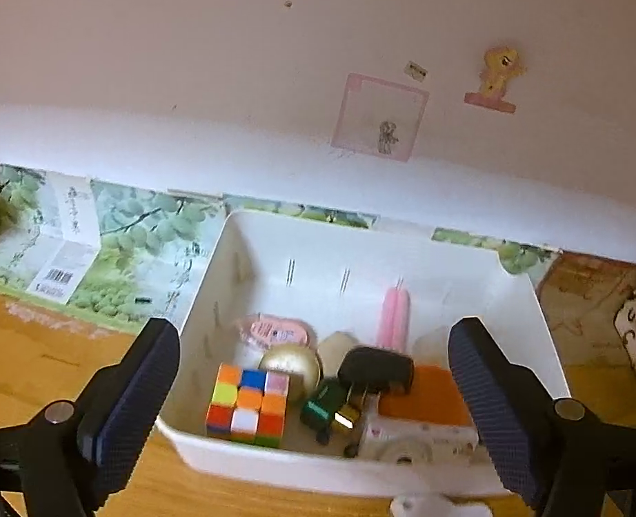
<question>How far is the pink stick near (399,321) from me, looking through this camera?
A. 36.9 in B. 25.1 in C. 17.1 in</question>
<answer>C. 17.1 in</answer>
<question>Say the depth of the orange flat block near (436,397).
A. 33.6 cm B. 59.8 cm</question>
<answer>A. 33.6 cm</answer>
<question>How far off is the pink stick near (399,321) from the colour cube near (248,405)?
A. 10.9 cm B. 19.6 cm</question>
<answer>B. 19.6 cm</answer>
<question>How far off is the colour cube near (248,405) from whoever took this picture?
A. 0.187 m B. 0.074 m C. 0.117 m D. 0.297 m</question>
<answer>D. 0.297 m</answer>
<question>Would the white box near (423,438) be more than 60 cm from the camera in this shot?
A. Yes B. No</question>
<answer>B. No</answer>
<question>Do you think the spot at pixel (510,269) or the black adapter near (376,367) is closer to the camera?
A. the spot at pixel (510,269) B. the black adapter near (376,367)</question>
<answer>B. the black adapter near (376,367)</answer>
